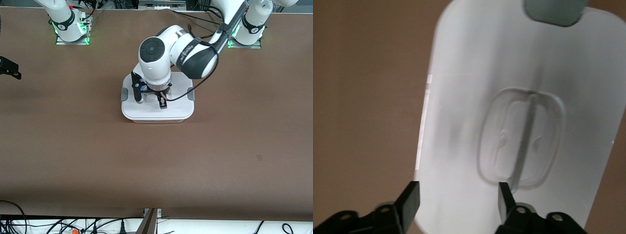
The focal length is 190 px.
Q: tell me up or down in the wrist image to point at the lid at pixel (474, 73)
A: up
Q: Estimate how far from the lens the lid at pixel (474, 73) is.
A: 208 mm
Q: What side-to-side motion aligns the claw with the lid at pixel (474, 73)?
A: right by 14 mm
